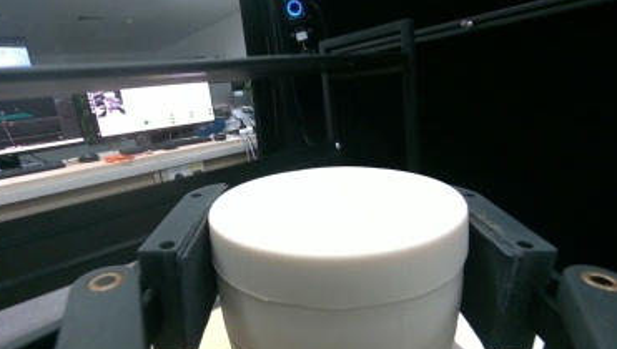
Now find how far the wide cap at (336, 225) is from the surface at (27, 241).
25.7 centimetres
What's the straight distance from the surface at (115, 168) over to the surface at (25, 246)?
125.9 centimetres
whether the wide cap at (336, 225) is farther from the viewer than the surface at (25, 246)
no
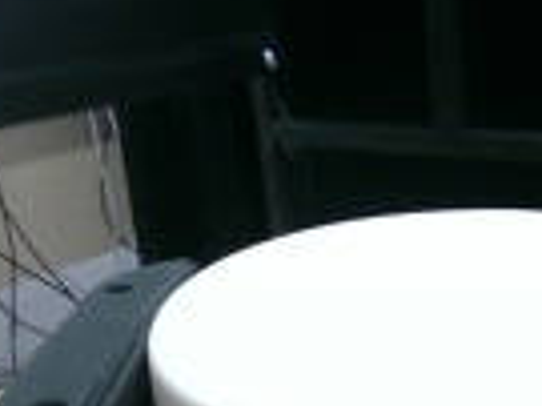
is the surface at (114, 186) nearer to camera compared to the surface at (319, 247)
no
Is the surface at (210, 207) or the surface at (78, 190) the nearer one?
the surface at (210, 207)
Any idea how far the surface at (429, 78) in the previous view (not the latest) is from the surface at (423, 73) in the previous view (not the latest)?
2.6 centimetres
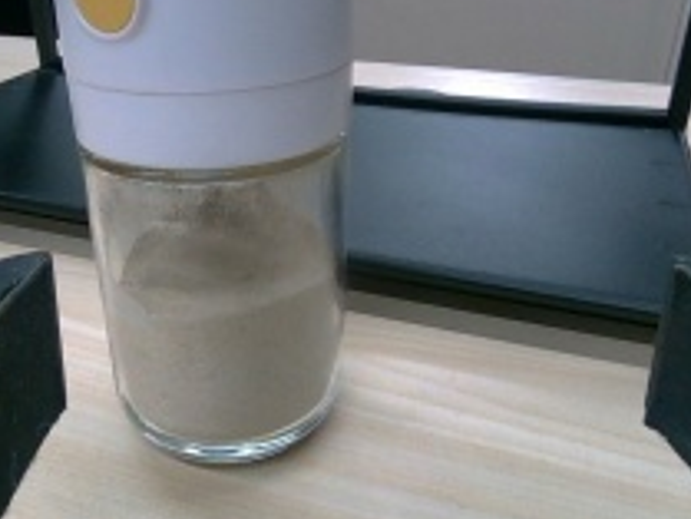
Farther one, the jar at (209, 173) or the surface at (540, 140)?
the surface at (540, 140)
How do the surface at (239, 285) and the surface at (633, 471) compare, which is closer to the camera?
the surface at (239, 285)
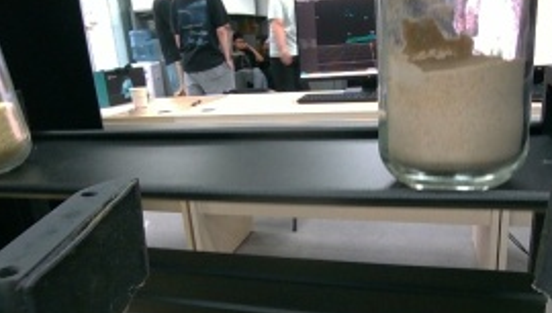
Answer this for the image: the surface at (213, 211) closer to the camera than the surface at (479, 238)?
no
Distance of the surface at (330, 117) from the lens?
151.8 centimetres
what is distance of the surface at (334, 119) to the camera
151.6 centimetres
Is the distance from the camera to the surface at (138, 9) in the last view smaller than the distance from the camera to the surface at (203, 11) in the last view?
no
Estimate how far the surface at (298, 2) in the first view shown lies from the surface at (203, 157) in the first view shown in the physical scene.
74.9 centimetres
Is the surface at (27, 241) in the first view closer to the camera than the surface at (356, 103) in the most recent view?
yes
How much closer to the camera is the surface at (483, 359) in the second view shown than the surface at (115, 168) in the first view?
129.2 centimetres
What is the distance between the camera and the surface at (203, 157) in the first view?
158.0 centimetres
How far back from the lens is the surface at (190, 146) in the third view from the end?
128.6 centimetres
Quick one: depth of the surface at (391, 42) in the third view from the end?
122.7 centimetres
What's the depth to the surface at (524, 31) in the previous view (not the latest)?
152.2 centimetres
